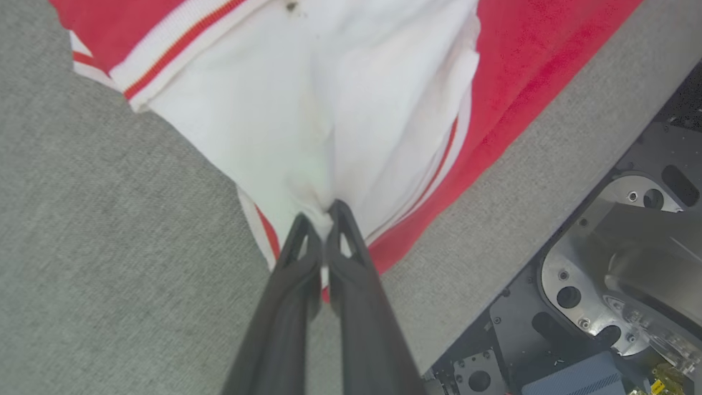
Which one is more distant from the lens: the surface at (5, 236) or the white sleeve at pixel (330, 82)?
the surface at (5, 236)

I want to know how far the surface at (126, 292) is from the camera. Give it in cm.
15.7 cm

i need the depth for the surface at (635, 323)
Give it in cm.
39.0 cm

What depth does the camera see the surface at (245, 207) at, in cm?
14.8 cm

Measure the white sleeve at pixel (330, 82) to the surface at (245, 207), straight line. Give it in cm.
6.3 cm

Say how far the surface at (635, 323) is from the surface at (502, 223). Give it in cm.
34.5 cm

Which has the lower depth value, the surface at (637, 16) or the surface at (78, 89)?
the surface at (78, 89)

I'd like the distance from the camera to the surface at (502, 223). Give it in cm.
18.0 cm

